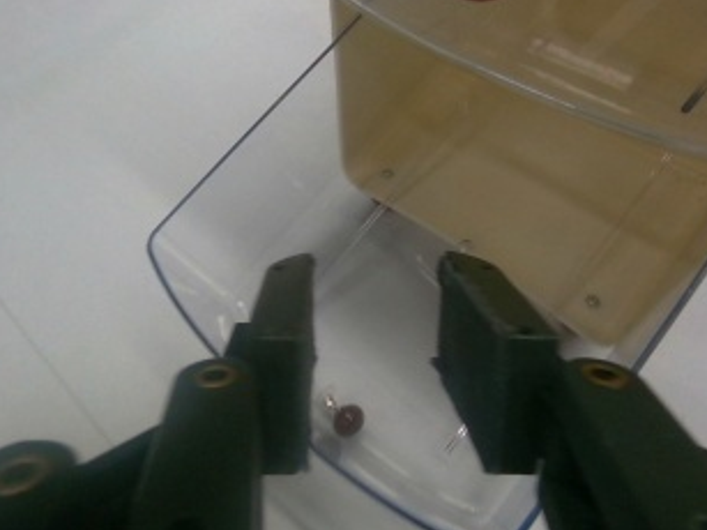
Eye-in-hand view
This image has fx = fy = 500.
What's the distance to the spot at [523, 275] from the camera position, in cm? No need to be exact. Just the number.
18
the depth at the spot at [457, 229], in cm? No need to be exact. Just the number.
19
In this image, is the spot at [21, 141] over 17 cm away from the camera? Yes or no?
yes
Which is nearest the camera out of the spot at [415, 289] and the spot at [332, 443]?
spot at [332, 443]
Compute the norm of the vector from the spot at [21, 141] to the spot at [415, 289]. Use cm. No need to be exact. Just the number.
22
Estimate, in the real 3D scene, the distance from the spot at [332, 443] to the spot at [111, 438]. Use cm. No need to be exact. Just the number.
8
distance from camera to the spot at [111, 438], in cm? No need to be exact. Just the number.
17
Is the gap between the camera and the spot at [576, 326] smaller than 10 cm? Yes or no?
no
